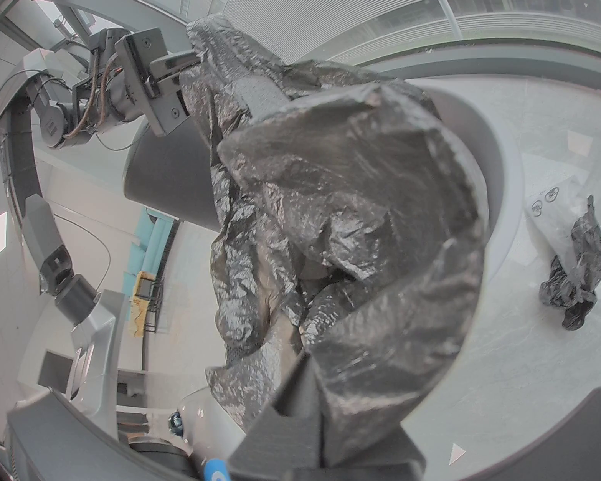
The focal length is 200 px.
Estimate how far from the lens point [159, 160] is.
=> 31.6cm.
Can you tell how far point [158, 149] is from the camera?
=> 30.1cm.
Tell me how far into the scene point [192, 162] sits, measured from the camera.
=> 36.4cm.
